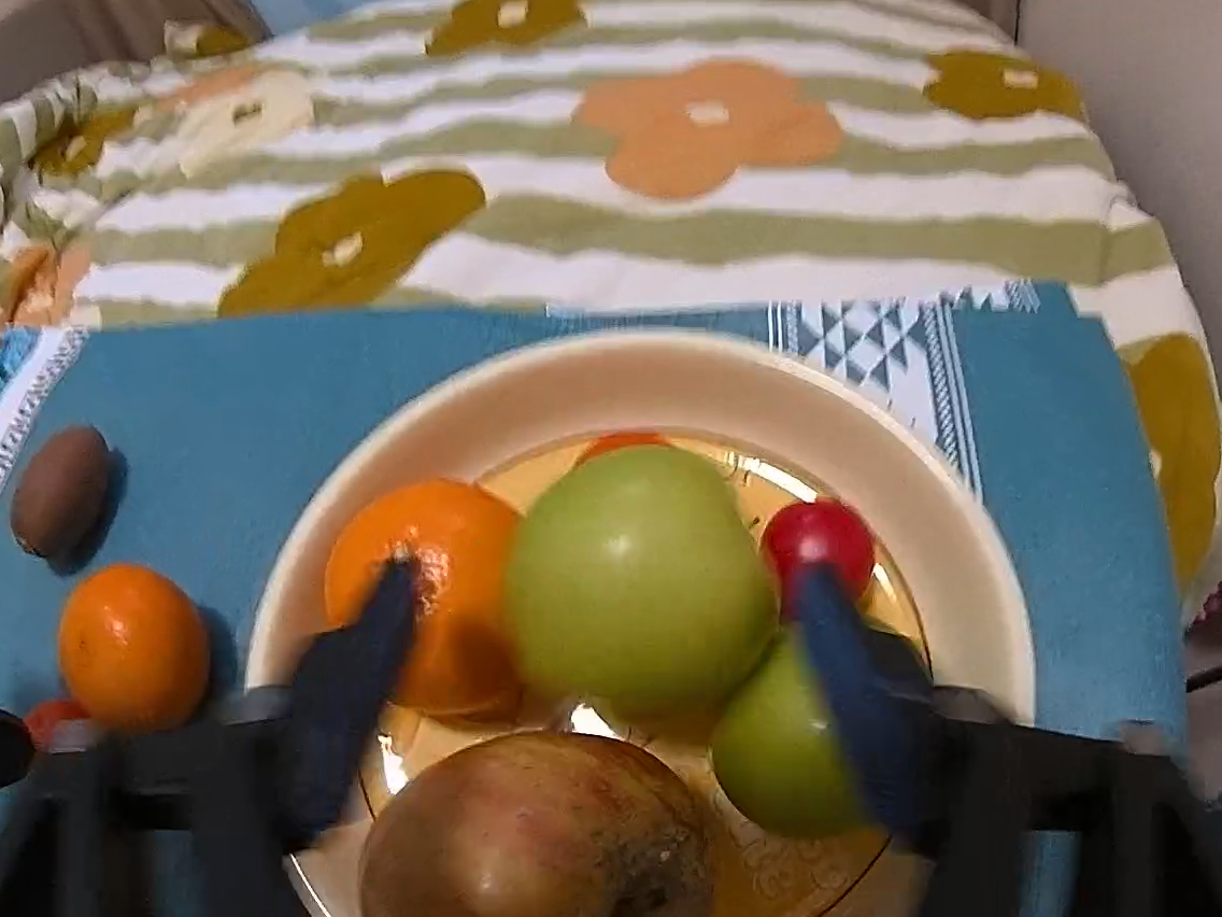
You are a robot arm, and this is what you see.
Is the orange at 455,530 to the left or right of the bowl at 803,427 in the image? left
If someone dragged the bowl at 803,427 to the green apple at 641,588, would that drag bring the object closer to the camera or farther from it? closer
Does the orange at 455,530 appear to the left or to the right of the green apple at 641,588 in the frame? left
Is a gripper opening of 3.1 centimetres wide enough to fit around the green apple at 641,588? Answer yes or no. no
Which way, up or down in the image, would the green apple at 641,588 have to slide to end up at the bowl at 803,427? up
